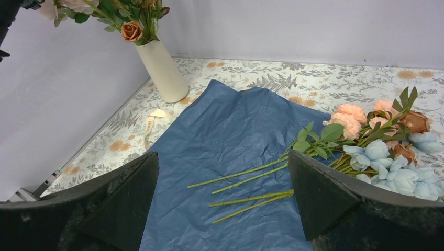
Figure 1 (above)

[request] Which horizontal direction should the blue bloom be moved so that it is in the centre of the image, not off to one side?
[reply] Left
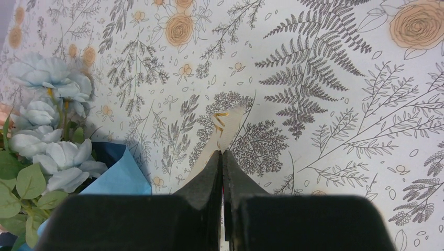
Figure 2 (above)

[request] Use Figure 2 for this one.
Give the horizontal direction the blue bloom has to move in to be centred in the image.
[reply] Right
